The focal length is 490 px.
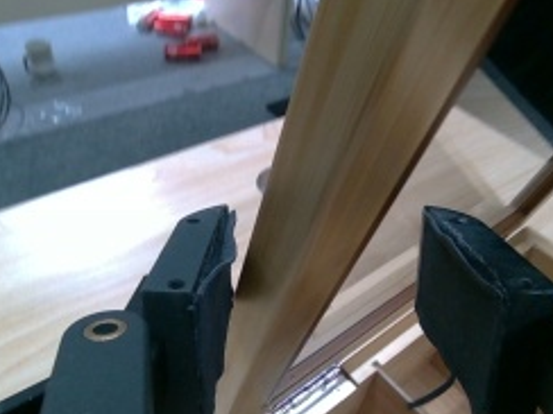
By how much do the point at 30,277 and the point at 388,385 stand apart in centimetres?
24.7

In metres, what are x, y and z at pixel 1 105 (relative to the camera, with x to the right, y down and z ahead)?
(-0.902, -0.334, 1.625)

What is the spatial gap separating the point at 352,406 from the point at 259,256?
160mm

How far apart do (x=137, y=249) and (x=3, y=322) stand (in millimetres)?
96

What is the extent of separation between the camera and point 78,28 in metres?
2.12

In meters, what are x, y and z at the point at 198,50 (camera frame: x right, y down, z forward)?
(-0.316, -0.633, 2.014)

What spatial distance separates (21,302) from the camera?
1.038 feet

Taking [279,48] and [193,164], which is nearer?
[193,164]

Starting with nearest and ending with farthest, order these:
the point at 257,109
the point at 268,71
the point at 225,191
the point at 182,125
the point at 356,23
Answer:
the point at 356,23 → the point at 225,191 → the point at 182,125 → the point at 257,109 → the point at 268,71

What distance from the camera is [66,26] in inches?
83.83

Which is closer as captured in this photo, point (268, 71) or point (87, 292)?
point (87, 292)

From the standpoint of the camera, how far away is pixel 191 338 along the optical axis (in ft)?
0.24

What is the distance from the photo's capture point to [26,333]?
0.30 meters

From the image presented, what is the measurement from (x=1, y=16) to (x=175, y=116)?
567 mm

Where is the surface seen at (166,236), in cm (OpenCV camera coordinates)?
(-8.2, 2.2, 37.1)

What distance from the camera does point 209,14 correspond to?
7.568ft

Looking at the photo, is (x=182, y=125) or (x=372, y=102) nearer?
(x=372, y=102)

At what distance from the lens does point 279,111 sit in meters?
1.74

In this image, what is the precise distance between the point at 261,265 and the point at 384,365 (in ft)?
0.48

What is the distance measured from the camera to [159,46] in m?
2.08

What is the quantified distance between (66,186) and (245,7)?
1137 millimetres

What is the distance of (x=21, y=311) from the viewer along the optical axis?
31.2cm

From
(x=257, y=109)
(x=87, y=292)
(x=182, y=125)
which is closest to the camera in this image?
(x=87, y=292)
